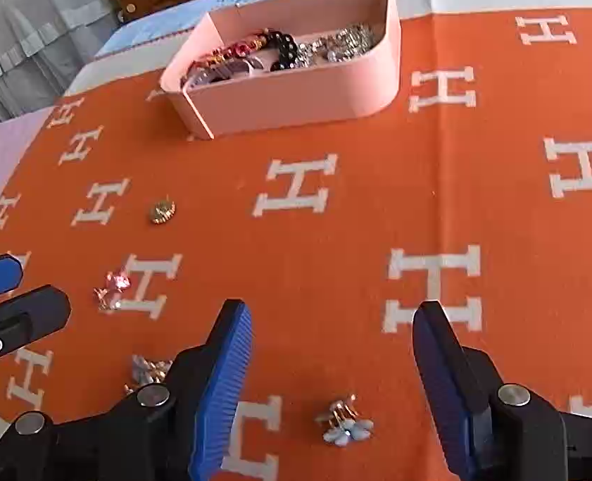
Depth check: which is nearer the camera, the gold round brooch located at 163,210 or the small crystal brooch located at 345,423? the small crystal brooch
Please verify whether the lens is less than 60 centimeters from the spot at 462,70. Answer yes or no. yes
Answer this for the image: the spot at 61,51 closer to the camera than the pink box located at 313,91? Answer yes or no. no
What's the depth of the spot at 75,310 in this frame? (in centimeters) 33.5 centimeters
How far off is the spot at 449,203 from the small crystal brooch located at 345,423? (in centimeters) 15.4 centimeters
